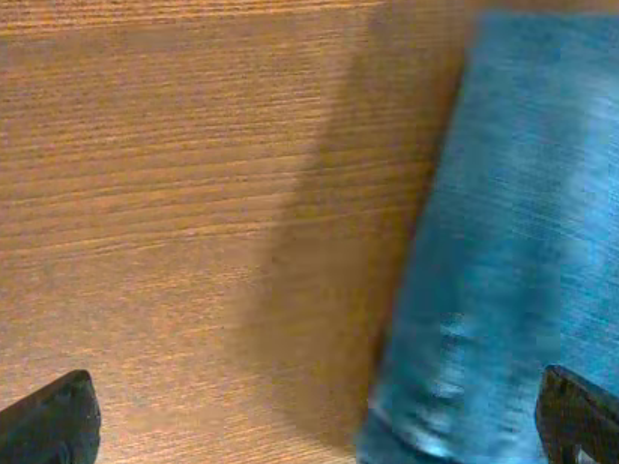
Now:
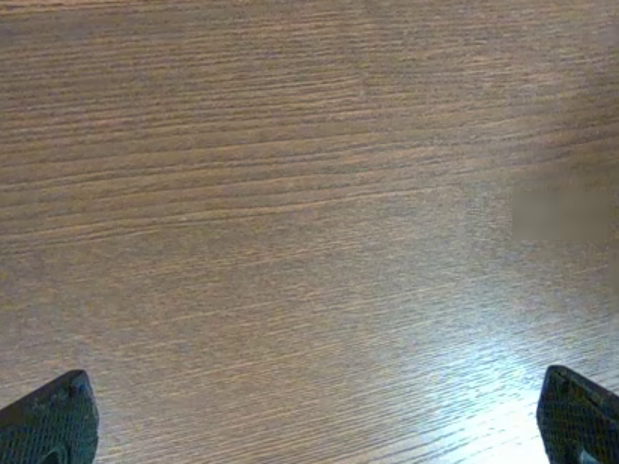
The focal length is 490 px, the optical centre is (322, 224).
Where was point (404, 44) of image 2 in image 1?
[408, 60]
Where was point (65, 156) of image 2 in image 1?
[74, 172]
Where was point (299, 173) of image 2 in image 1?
[304, 188]
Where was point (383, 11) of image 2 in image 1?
[387, 28]
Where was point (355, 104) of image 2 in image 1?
[359, 119]
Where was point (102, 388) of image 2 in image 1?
[110, 400]
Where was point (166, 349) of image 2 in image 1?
[172, 362]
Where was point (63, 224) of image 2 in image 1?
[72, 239]
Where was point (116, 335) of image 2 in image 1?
[123, 348]
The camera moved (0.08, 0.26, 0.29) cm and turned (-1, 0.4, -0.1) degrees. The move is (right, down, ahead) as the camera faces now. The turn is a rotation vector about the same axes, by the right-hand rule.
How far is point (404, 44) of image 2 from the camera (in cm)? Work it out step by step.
Same point in image 1: (408, 60)
Lens distortion: small
Corrected for the turn = (408, 60) rotated by (1, -0.4, 0.1) degrees = (405, 51)
Shift in y = 51 - 44 = 7 px, too small to triangulate
Depth by eye: about 24.7 cm
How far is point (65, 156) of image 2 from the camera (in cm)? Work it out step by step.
Same point in image 1: (74, 172)
Lens distortion: small
Corrected for the turn = (74, 172) rotated by (1, -0.4, 0.1) degrees = (69, 163)
Shift in y = 163 - 156 = 7 px, too small to triangulate
Depth by eye: about 22.0 cm
